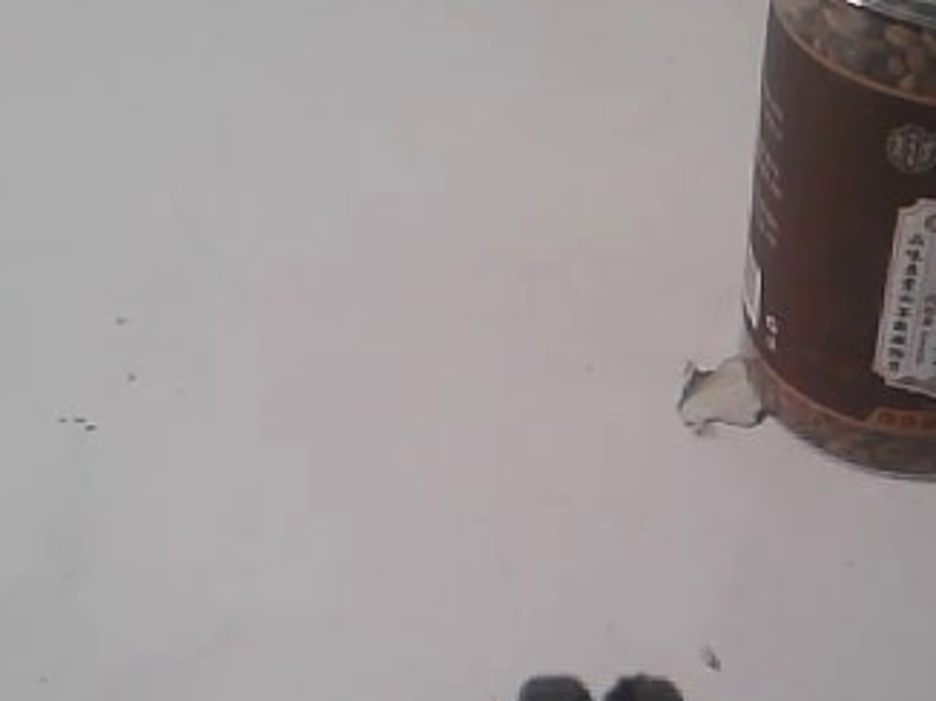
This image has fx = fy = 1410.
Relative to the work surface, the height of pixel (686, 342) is 0in.
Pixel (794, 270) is 2in above the work surface.
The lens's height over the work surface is 9in.
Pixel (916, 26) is 4in above the work surface.
